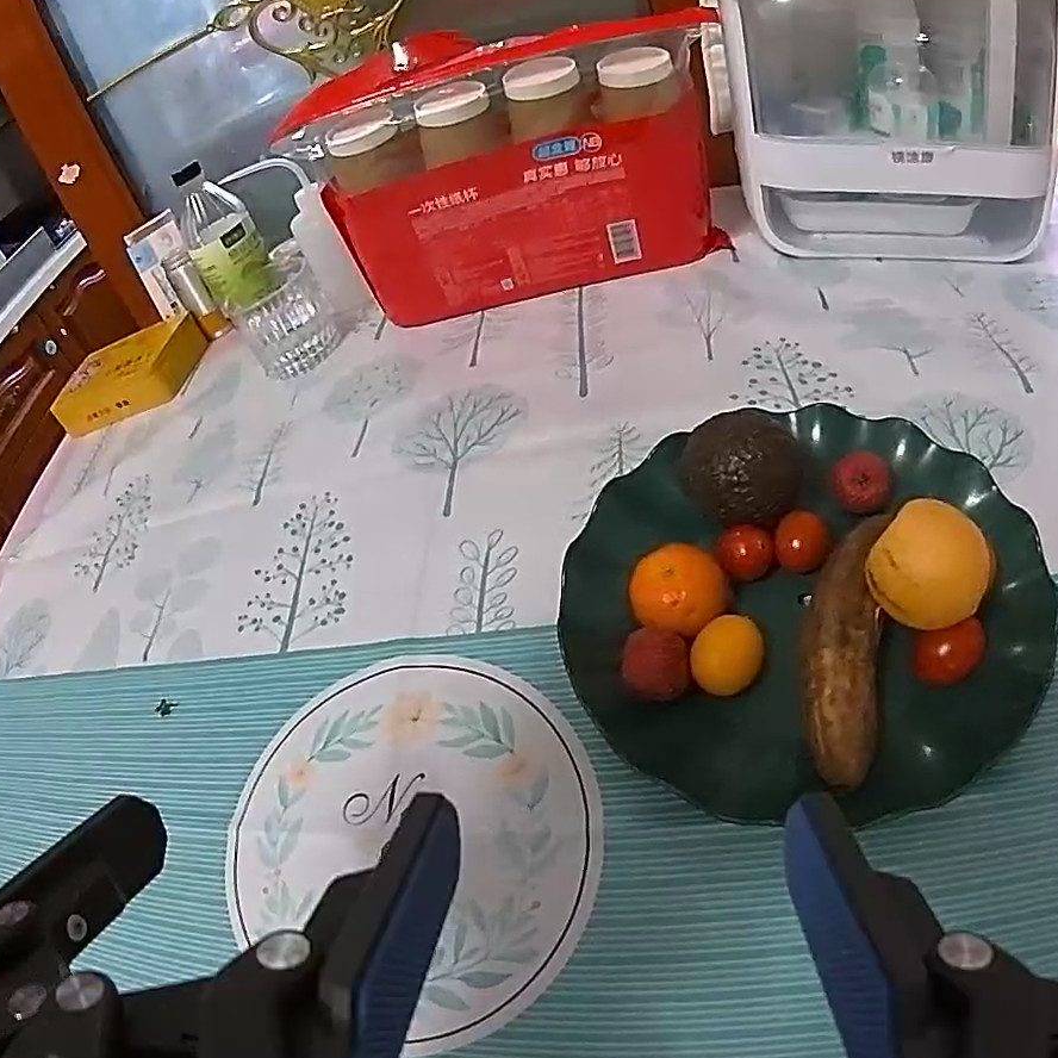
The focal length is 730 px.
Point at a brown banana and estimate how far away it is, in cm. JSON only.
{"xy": [840, 623], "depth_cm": 30.2}
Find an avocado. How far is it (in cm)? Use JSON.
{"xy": [740, 467], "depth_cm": 34.2}
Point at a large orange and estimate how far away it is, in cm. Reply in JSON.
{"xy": [680, 586], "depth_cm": 33.0}
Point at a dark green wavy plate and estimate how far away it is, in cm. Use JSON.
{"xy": [734, 758], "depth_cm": 30.7}
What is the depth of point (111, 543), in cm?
50.5
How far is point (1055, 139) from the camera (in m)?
0.387
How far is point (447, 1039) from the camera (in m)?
0.270
